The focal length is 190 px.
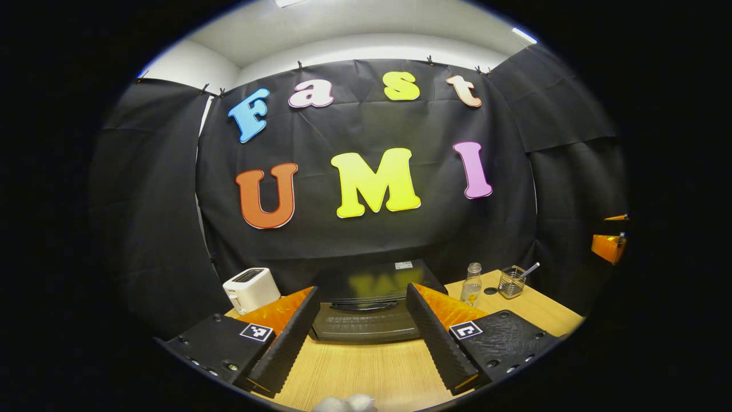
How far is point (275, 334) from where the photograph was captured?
0.215 ft

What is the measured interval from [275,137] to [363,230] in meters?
0.598

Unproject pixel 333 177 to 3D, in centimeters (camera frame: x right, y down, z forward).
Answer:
(-11.8, -14.4, 68.2)

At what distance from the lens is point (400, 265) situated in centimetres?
46.8

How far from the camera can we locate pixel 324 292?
1.163ft

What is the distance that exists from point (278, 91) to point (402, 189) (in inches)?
34.23

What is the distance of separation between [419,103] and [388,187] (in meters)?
0.498

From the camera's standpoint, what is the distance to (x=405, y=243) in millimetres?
662

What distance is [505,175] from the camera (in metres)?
0.663

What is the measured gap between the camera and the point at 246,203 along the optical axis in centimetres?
66.3

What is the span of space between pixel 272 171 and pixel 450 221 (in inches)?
30.02

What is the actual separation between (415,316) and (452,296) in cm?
52.4

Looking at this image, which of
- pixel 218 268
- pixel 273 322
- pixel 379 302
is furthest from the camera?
pixel 218 268

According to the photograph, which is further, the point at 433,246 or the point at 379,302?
the point at 433,246

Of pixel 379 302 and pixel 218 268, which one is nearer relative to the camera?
pixel 379 302

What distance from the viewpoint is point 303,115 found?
0.695 metres

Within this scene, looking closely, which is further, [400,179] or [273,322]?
[400,179]

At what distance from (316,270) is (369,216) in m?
0.315

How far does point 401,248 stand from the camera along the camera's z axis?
66.0cm

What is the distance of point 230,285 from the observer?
413 millimetres

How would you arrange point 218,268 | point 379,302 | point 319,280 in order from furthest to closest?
point 218,268, point 319,280, point 379,302

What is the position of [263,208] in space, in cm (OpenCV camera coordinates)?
(-41.1, -1.1, 67.2)

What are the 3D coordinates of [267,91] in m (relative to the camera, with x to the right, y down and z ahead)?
(-0.518, -0.724, 0.681)
